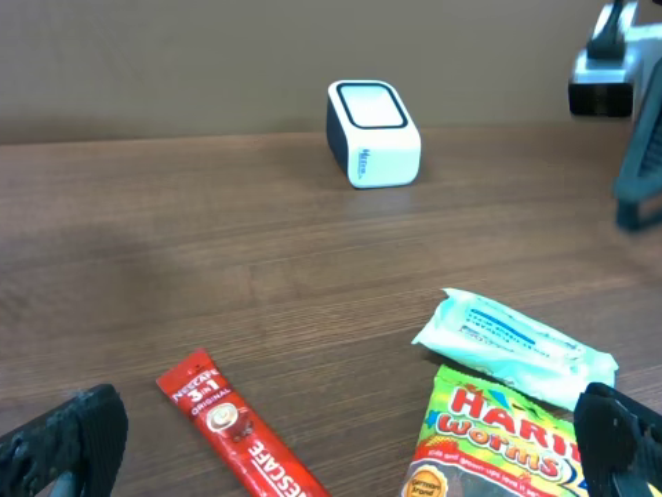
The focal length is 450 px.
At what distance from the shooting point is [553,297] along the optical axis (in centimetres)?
38.3

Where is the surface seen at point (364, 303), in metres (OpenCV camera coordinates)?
(0.028, 0.044, 0.362)

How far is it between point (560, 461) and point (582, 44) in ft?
2.255

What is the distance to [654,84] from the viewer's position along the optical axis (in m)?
0.229

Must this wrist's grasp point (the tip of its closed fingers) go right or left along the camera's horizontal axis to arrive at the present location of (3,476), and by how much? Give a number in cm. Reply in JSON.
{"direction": "left", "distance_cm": 5.1}

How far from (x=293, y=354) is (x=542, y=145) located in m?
0.551

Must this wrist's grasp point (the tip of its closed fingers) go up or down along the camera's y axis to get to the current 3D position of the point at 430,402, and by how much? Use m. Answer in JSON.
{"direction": "down", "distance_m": 0.060}

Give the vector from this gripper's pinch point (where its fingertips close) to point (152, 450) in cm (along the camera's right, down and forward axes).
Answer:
(-10.4, 7.9, 16.0)

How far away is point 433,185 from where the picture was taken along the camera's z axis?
533 mm

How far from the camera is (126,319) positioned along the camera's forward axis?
0.332m

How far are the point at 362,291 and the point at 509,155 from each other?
38.5cm

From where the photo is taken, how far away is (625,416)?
7.6 cm

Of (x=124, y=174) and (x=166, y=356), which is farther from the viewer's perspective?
(x=124, y=174)

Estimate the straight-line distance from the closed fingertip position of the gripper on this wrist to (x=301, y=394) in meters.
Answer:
0.205

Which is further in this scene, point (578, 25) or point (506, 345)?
point (578, 25)

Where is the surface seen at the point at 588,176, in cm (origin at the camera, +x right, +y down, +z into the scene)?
(35.5, -10.0, 59.5)

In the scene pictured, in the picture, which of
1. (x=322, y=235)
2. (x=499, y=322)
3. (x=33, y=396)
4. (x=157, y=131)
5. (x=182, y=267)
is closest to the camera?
(x=33, y=396)

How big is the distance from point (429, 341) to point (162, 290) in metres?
0.210

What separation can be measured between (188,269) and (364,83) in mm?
316

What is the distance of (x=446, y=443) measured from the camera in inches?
9.36

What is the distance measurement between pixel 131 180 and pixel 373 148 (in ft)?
0.863

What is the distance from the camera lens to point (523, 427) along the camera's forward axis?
0.251 meters

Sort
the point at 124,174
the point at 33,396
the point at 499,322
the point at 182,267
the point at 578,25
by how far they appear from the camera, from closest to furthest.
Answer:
the point at 33,396
the point at 499,322
the point at 182,267
the point at 124,174
the point at 578,25

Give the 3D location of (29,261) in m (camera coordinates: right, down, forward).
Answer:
(-0.246, 0.011, 0.377)

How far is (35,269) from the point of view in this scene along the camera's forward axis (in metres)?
0.370

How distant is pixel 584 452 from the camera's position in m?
0.089

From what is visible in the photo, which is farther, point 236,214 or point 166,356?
point 236,214
